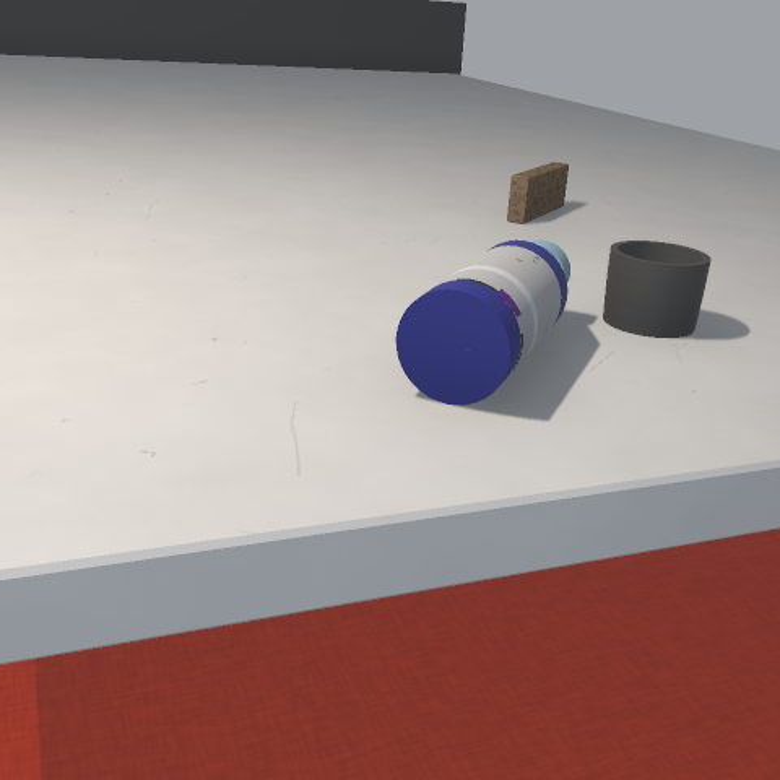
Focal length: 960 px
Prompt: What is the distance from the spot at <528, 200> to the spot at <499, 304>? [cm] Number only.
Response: 34

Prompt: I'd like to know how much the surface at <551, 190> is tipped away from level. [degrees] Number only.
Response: 90

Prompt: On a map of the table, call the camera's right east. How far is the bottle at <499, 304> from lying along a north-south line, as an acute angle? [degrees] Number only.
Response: 21

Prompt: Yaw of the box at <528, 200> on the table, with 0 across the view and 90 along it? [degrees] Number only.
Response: 61

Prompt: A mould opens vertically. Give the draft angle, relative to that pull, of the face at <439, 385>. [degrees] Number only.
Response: 0

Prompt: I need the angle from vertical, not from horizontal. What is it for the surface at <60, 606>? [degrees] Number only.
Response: 0

